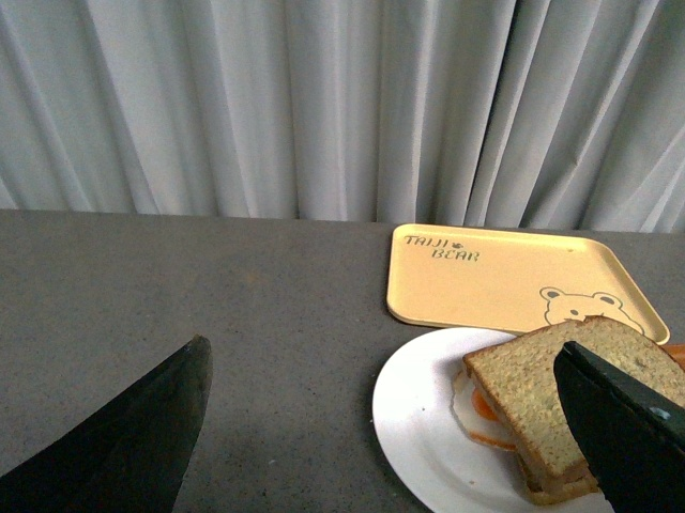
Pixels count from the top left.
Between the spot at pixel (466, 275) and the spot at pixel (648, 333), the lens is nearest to the spot at pixel (648, 333).
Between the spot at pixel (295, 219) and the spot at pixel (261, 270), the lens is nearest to the spot at pixel (261, 270).
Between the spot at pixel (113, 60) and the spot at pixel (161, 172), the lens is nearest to the spot at pixel (113, 60).
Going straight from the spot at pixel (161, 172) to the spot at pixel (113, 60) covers 16.8 cm.
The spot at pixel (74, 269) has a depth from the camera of 59.0 cm.
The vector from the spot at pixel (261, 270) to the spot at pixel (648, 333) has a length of 47.1 cm.
